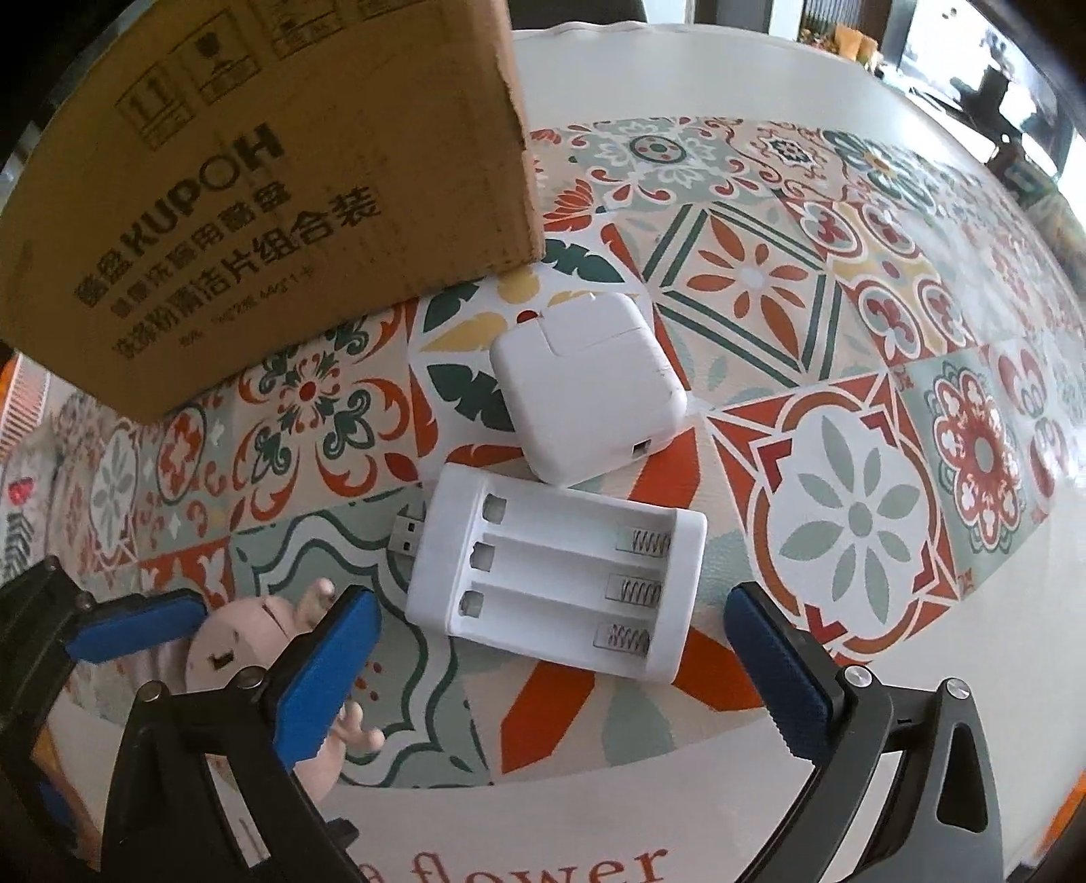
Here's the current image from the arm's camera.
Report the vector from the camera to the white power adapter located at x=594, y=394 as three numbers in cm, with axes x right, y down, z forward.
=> (1.1, -1.8, 10.1)
